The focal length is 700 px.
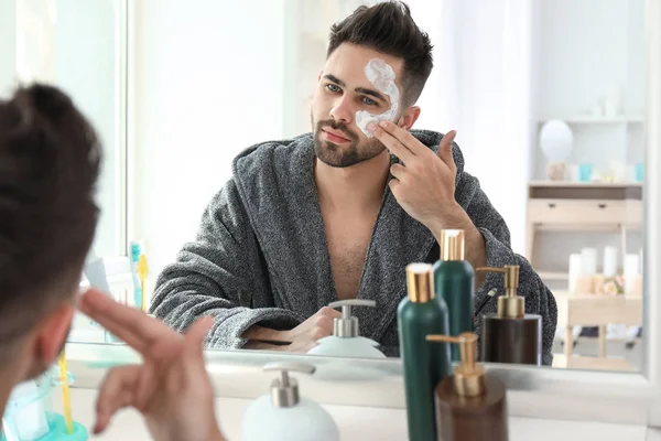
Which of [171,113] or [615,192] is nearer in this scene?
[615,192]

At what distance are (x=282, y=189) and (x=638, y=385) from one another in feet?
1.67

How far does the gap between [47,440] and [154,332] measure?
1.22 ft

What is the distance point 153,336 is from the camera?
1.70 ft

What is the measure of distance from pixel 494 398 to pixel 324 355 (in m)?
0.34

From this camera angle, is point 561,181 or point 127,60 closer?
point 561,181

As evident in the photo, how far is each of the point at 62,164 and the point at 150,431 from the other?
0.81ft

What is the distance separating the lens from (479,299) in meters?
0.85

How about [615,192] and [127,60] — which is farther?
[127,60]

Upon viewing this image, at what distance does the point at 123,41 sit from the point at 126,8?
5cm

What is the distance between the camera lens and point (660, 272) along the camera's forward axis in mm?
824

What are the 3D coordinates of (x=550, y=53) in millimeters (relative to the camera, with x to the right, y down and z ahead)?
(258, -196, 818)

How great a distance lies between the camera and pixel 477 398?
1.98 feet

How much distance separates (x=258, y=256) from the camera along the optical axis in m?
0.94

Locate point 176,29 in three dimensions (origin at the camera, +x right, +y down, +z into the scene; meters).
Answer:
(-0.22, -0.27, 0.99)

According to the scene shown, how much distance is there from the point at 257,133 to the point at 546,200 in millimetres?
391

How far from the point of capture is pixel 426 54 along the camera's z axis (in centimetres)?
87

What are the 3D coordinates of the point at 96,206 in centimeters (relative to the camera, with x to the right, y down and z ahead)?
(-13, -1, 40)

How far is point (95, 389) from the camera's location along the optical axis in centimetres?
97

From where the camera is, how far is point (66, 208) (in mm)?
366

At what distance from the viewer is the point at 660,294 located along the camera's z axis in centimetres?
83
